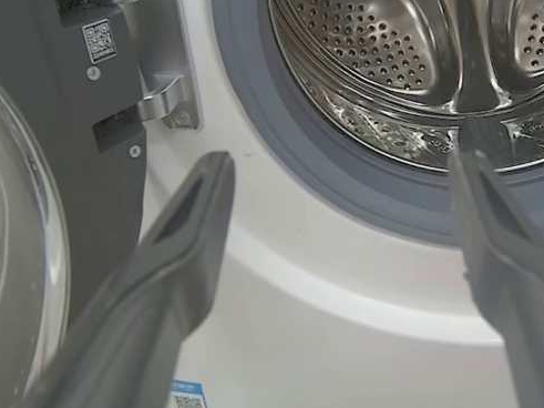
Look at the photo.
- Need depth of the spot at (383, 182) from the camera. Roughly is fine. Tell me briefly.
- The spot at (383, 182) appears at a camera distance of 16 inches.
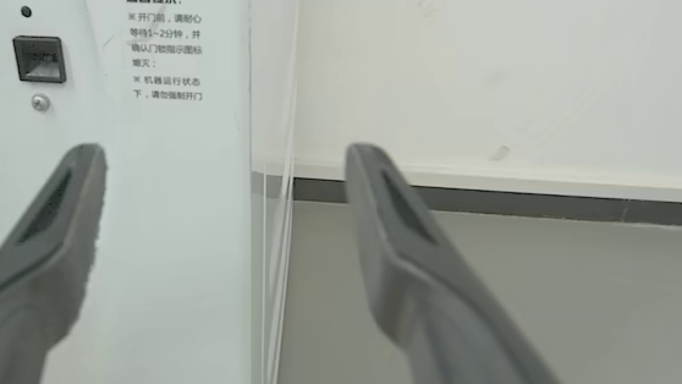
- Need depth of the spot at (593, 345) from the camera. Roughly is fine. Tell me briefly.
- The spot at (593, 345) appears at a camera distance of 32 inches.
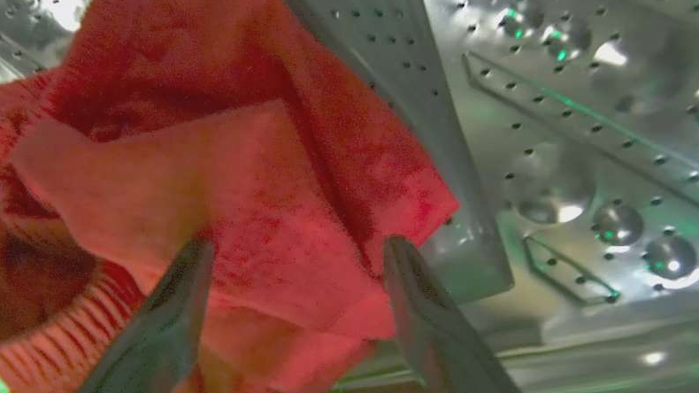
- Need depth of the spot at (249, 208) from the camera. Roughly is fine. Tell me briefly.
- The spot at (249, 208) appears at a camera distance of 5 inches.
